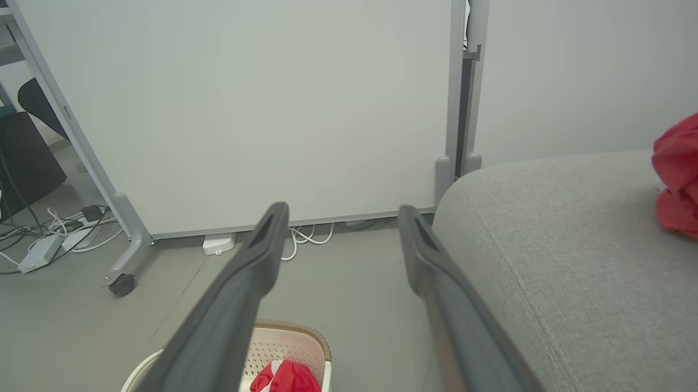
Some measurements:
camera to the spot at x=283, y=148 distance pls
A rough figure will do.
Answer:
approximately 29 inches
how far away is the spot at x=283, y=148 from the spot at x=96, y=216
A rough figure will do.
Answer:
approximately 41 inches
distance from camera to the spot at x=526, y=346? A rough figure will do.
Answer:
approximately 9 inches
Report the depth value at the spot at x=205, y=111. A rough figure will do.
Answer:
approximately 27 inches
